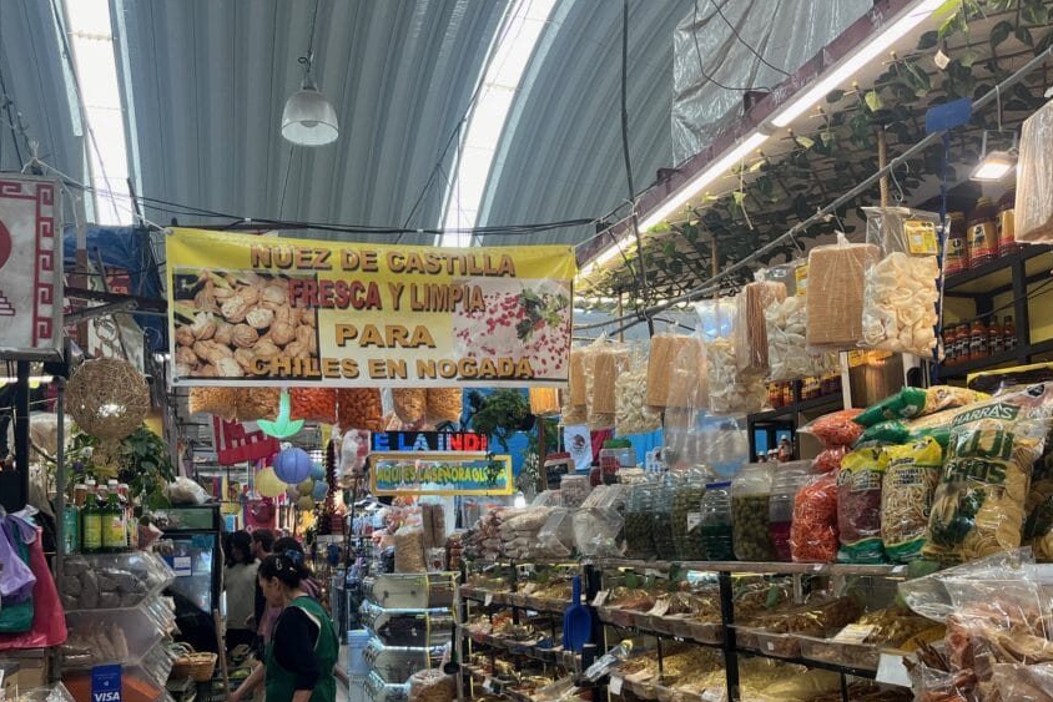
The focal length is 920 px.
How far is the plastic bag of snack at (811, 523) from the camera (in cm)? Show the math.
Edge pixels: (817, 475), (817, 563)
Actual span ~ 26.4 cm
Span in pixels = 563 - 475 = 88 px
Depth = focal length * actual span / span in pixels = 920 * 26.4 / 88 = 276.0 cm
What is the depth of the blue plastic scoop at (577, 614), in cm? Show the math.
Edge pixels: (577, 575), (577, 652)
Actual span ~ 38.2 cm
Span in pixels = 652 - 575 = 77 px
Depth = focal length * actual span / span in pixels = 920 * 38.2 / 77 = 456.4 cm
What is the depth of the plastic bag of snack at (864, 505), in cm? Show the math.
Edge pixels: (860, 447), (860, 563)
Actual span ~ 32.4 cm
Span in pixels = 563 - 447 = 116 px
Depth = focal length * actual span / span in pixels = 920 * 32.4 / 116 = 257.0 cm
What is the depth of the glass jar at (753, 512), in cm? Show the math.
Edge pixels: (753, 463), (753, 562)
Actual span ~ 34.0 cm
Span in pixels = 562 - 463 = 99 px
Depth = focal length * actual span / span in pixels = 920 * 34.0 / 99 = 316.0 cm
